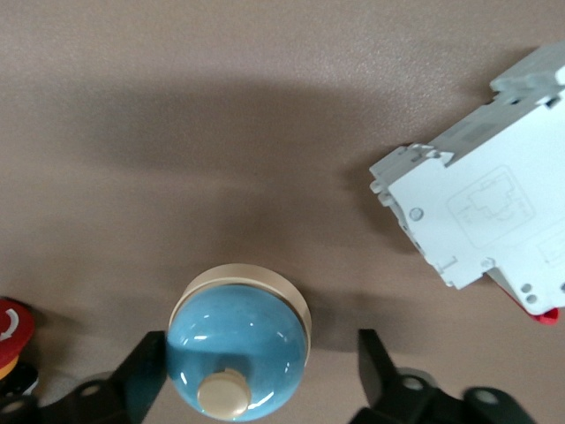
Query: Which word wrongly describes where the red push button at column 16, row 320 is relative to the white breaker at column 475, row 194, right or left? Answer in JSON.
Result: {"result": "right"}
Query: Suppose the white breaker at column 475, row 194 is pushed on its left side, camera view. Does it slide toward the red push button at column 16, row 320? Answer in JSON.
Result: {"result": "no"}
Query: Would the red push button at column 16, row 320 take up less of the picture if it were relocated to the white breaker at column 475, row 194's position? Answer in JSON.
Result: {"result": "no"}
